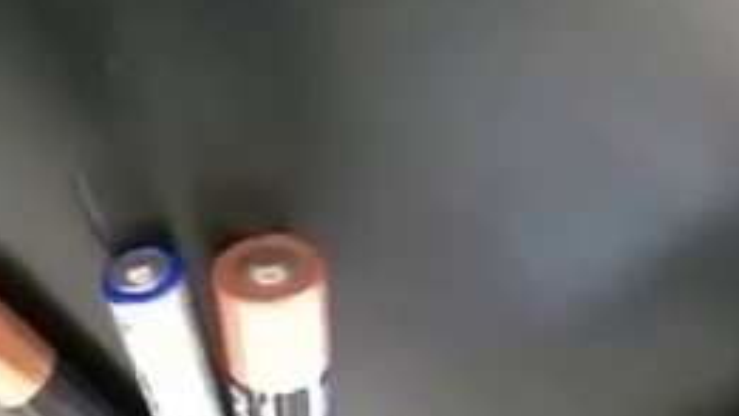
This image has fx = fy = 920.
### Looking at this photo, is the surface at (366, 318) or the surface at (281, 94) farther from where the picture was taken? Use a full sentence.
In this photo, of the surface at (366, 318) and the surface at (281, 94), the more distant one is the surface at (366, 318).

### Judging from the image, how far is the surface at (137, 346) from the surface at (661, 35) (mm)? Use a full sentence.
From the surface at (137, 346) to the surface at (661, 35) it is 72 millimeters.

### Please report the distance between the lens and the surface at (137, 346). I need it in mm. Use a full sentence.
Along the camera's viewing axis, the surface at (137, 346) is 112 millimeters out.

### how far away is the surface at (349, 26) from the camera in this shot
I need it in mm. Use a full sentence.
Measured from the camera, the surface at (349, 26) is 105 millimeters away.

